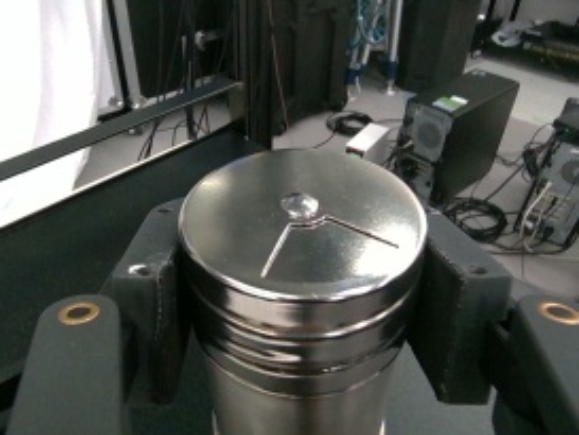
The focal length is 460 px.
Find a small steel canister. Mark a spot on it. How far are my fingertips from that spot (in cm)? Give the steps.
Where the fingertips would meet: pixel (284, 233), depth ≈ 11.2 cm
Small steel canister: pixel (302, 221), depth ≈ 8.1 cm
Forward = object depth − fingertip depth = 8.1 − 11.2 = -3.1 cm
Right of the fingertips ≈ 0.1 cm
Down from the fingertips ≈ -0.4 cm
Total distance = √(forward² + right² + down²) = √((-3.1)² + 0.1² + (-0.4)²) = 3.1 cm
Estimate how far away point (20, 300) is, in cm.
18.0
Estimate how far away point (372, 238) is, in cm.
7.7
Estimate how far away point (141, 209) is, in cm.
22.5
